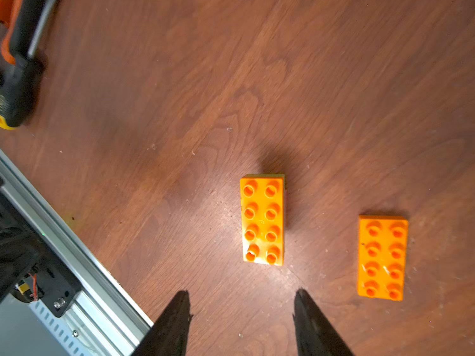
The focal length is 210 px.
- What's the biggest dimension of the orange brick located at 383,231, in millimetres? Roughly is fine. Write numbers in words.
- sixty-four millimetres
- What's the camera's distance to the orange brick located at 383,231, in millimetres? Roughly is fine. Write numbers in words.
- one hundred sixty-five millimetres
